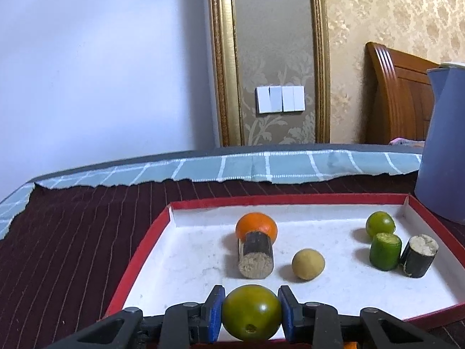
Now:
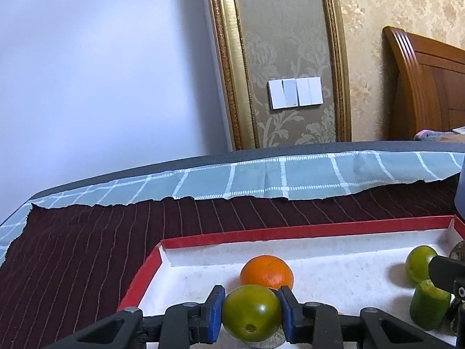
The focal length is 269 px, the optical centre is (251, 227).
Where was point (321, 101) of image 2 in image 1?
[303, 108]
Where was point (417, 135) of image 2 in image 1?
[391, 143]
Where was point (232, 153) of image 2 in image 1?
[222, 148]
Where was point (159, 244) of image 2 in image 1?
[168, 206]
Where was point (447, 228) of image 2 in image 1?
[403, 205]
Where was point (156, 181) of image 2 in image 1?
[154, 168]
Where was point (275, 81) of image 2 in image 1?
[262, 88]
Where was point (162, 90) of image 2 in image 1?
[158, 90]
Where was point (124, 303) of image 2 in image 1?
[142, 244]
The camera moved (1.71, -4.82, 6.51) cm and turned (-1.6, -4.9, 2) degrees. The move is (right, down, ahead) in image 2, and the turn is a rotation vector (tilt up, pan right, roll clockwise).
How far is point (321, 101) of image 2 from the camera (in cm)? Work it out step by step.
In image 1: (303, 108)
Lens distortion: too large to triangulate
Depth ≈ 77.0 cm
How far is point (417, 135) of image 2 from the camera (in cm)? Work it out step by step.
In image 1: (391, 143)
Lens distortion: too large to triangulate
Depth ≈ 76.7 cm
